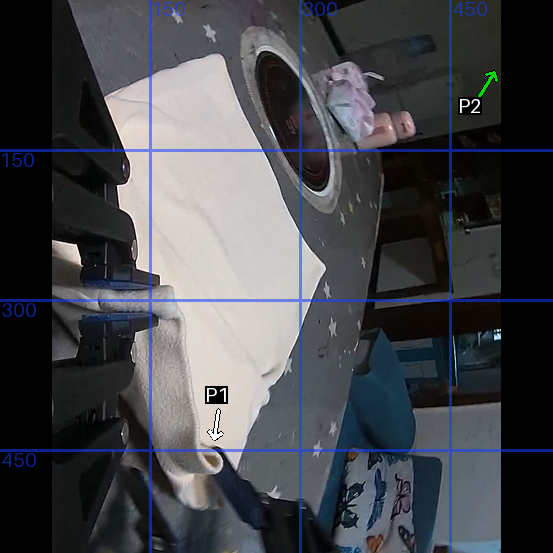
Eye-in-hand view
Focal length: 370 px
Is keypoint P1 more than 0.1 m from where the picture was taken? Yes.
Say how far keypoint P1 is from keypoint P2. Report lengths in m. 5.214 m.
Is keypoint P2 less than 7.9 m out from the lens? Yes.
